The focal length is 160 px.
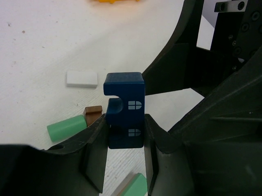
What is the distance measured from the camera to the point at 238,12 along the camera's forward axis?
146 millimetres

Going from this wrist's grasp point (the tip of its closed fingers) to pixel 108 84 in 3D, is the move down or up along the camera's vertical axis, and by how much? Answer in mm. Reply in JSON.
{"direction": "up", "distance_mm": 35}

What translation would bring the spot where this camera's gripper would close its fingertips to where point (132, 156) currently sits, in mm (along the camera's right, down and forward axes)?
(6, 90, 165)

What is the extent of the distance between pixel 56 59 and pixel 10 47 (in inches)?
3.18

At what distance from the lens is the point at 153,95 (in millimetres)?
383

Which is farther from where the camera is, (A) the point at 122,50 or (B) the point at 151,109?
(A) the point at 122,50

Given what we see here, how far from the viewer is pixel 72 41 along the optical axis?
0.348 metres

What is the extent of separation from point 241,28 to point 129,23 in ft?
1.135

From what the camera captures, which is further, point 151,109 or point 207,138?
point 151,109

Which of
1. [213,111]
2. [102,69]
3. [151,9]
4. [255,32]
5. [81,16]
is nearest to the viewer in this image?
[213,111]

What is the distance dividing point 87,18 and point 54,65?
0.503ft

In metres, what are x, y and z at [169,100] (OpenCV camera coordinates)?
(0.088, 0.003, 0.396)

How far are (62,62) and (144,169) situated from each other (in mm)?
273

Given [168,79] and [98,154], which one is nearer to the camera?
[98,154]

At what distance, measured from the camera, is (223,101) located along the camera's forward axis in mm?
97

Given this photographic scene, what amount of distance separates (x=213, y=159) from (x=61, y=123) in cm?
26.9

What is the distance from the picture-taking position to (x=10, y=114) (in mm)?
259

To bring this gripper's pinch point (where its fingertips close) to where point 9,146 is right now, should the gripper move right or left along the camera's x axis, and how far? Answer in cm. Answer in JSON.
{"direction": "left", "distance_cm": 1.9}

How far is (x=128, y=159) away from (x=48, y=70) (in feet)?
0.765

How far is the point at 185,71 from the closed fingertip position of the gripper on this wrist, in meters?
0.098

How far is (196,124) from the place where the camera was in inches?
3.93

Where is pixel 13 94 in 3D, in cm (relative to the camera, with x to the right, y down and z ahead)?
(-20.5, -0.8, 27.1)

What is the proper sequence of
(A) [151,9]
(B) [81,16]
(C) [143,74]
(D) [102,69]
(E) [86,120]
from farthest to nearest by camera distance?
(A) [151,9]
(B) [81,16]
(D) [102,69]
(E) [86,120]
(C) [143,74]

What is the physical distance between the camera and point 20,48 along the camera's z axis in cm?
30.1

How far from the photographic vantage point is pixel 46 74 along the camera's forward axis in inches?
11.93

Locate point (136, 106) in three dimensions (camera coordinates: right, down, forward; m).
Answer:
(0.002, 0.005, 0.120)

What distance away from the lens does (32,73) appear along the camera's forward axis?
0.294 metres
